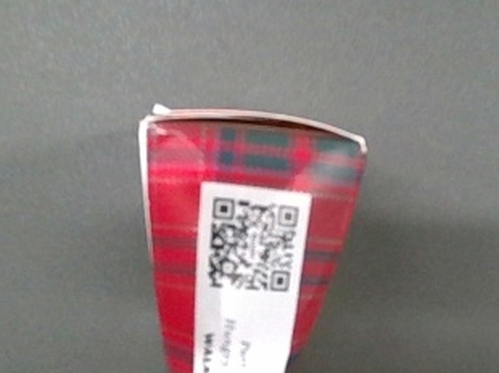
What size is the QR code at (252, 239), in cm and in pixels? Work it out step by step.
Physical size ≈ 1.5 cm
Edges: (249, 288), (256, 203)
Size in pixels = √((256 − 249)² + (288 − 203)²) = 85 px
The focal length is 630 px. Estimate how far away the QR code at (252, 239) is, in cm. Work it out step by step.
Distance = focal length × physical size ÷ size in pixels = 630 × 1.5 ÷ 85 = 11.1 cm
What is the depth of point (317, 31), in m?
0.206
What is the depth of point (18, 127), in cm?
20.8
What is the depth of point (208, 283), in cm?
11.2
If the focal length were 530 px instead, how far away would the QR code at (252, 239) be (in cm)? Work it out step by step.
Distance = focal length × physical size ÷ size in pixels = 530 × 1.5 ÷ 85 = 9.4 cm
